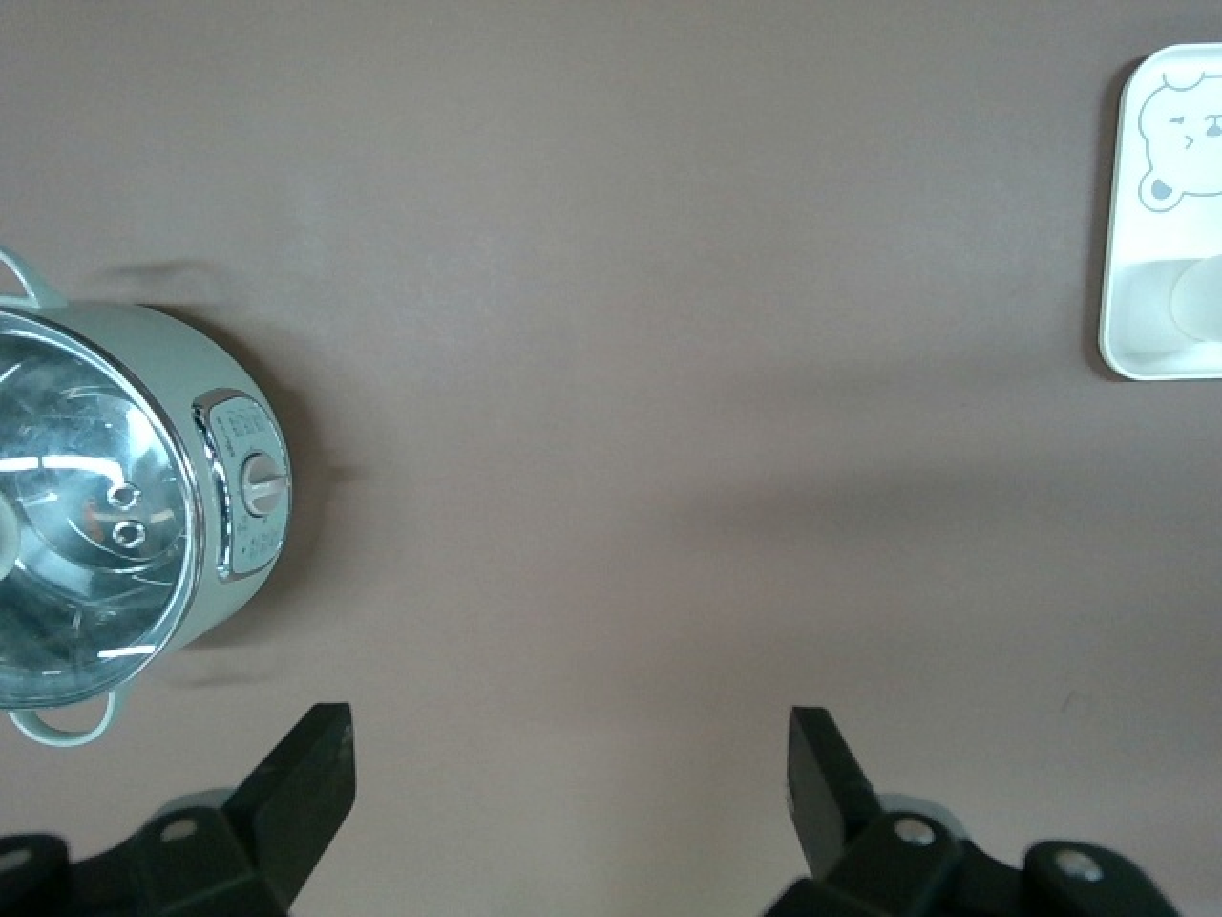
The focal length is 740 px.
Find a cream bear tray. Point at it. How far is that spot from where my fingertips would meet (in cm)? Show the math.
Where the fingertips would meet: at (570, 746), depth ≈ 16.4 cm
Cream bear tray: at (1159, 333), depth ≈ 52.9 cm
Forward = object depth - fingertip depth = 52.9 - 16.4 = 36.5 cm
Right of the fingertips ≈ 40.2 cm
Down from the fingertips ≈ -15.8 cm
Total distance = √(forward² + right² + down²) = √(36.5² + 40.2² + (-15.8)²) = 56.6 cm
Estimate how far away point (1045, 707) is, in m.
0.584
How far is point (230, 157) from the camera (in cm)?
51.5
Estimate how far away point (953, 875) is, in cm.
9.7
